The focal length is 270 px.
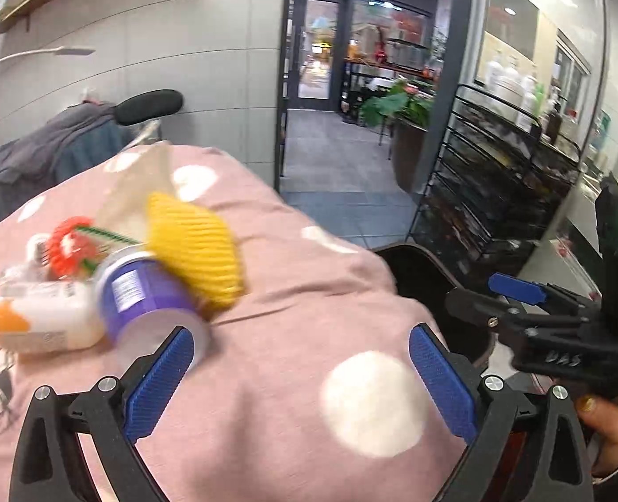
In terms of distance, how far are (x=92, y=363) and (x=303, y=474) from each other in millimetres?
185

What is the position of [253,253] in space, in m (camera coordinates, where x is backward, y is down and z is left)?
(-0.237, 0.002, 0.049)

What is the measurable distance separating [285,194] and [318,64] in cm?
318.2

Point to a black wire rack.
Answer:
[500,184]

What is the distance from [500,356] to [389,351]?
1.14m

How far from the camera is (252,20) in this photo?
0.84 metres

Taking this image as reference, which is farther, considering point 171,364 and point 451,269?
point 451,269

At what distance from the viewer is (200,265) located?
0.18 metres

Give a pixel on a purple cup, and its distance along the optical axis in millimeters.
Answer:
(142,295), 141 millimeters

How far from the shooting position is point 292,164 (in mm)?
2356

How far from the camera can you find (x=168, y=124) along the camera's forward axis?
109.5cm

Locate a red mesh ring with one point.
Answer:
(67, 246)

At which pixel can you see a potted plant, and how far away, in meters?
(403, 105), 1.730 meters

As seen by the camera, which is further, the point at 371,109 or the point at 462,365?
the point at 371,109

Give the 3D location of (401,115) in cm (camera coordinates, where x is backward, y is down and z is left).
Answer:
(-189.2, -108.2, -73.9)

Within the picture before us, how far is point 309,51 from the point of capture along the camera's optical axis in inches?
132.29

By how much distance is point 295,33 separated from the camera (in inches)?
122.55

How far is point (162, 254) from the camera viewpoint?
168mm

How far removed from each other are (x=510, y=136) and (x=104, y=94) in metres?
1.72

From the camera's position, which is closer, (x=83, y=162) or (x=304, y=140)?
(x=83, y=162)

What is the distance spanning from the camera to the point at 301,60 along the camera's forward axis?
345.1cm

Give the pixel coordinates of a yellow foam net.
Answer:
[195, 251]

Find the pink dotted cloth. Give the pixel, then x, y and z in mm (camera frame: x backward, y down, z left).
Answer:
(284, 419), at (-129, 93, 13)
